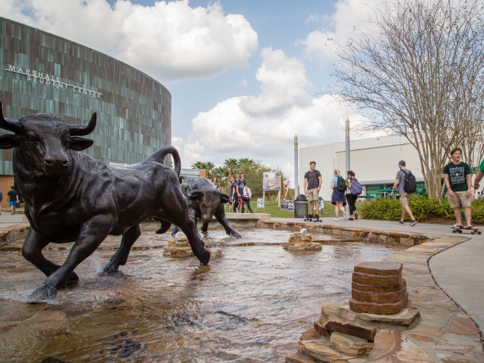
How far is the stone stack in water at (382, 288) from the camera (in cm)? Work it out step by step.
Edges: (351, 293), (407, 293)
Physical span ≈ 31.7 cm
Span in pixels = 407 − 351 = 56 px
Focal length ≈ 380 px
Distance from the camera = focal length × physical span ÷ span in pixels = 380 × 31.7 ÷ 56 = 215.1 cm
